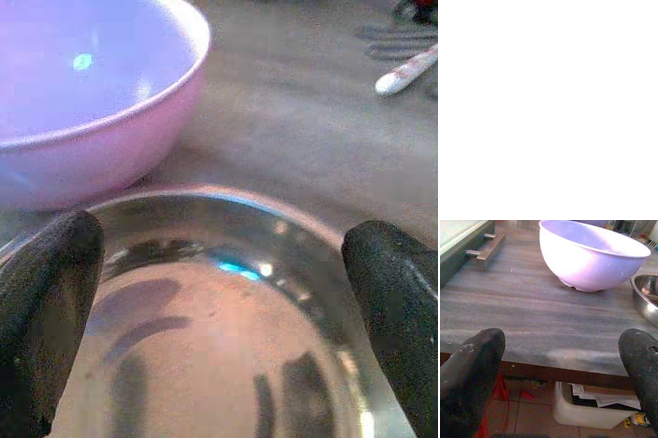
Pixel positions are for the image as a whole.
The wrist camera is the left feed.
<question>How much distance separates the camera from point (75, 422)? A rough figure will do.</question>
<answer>11 centimeters</answer>
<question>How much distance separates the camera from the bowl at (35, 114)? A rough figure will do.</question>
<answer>19 centimeters</answer>
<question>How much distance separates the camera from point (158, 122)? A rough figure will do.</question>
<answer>13 centimeters</answer>
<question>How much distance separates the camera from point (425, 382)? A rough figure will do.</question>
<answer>7 centimeters</answer>
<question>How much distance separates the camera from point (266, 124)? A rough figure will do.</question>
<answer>21 centimeters</answer>
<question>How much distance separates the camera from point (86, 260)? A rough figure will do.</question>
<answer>8 centimeters</answer>
